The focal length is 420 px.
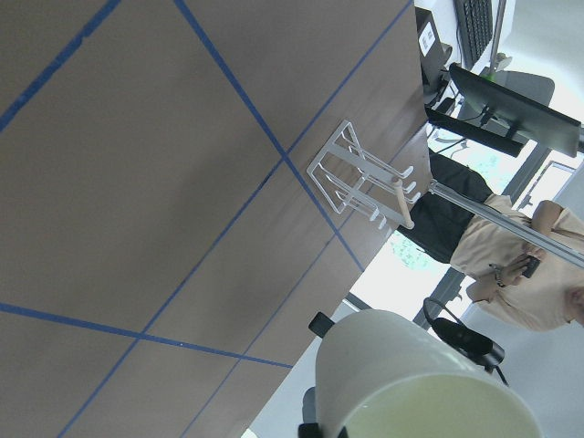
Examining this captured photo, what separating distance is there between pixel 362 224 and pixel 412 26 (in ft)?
1.78

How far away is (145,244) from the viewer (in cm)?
61.7

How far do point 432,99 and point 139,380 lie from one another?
108.5cm

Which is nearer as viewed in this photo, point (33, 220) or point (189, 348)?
point (33, 220)

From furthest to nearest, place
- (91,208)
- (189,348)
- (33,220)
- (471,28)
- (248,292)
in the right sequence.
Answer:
(471,28) → (248,292) → (189,348) → (91,208) → (33,220)

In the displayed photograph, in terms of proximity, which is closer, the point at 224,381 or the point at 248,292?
the point at 248,292

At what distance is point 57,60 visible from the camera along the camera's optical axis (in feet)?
1.33

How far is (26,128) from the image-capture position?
1.362ft

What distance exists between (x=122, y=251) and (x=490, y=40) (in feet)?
5.04

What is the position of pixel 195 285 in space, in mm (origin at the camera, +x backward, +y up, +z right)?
(-763, -115, -174)

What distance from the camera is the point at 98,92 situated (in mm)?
452

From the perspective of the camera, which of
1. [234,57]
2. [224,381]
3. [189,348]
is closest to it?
[234,57]

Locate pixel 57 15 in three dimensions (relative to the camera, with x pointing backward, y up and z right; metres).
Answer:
(-0.385, 0.189, -0.215)

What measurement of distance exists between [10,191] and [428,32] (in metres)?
0.93

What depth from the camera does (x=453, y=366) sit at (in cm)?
15.1

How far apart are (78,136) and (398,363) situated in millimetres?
433

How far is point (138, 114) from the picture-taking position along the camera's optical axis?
500mm

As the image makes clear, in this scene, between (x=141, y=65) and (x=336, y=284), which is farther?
(x=336, y=284)

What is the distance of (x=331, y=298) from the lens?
1355mm

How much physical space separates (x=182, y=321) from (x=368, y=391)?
27.47 inches

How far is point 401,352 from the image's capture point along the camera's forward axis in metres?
0.16

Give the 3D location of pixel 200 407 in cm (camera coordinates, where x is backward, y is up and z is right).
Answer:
(-103.3, -45.3, -22.5)

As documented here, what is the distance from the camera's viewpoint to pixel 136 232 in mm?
592
